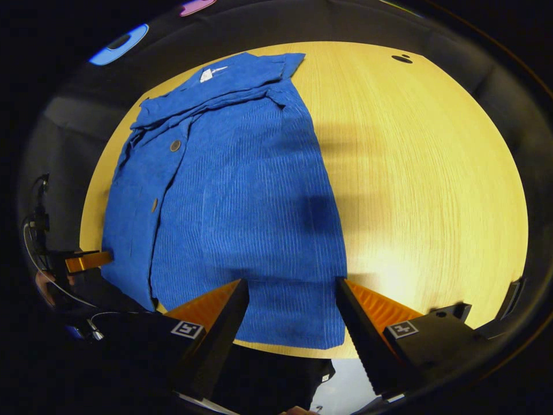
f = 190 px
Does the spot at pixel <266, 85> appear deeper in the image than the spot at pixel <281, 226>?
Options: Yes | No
Yes
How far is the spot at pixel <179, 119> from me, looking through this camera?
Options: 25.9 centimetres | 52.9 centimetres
25.9 centimetres
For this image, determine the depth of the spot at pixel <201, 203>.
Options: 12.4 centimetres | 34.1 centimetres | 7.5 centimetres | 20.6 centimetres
20.6 centimetres
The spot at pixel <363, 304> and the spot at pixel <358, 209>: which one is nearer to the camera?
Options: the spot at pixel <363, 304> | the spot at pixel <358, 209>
the spot at pixel <363, 304>
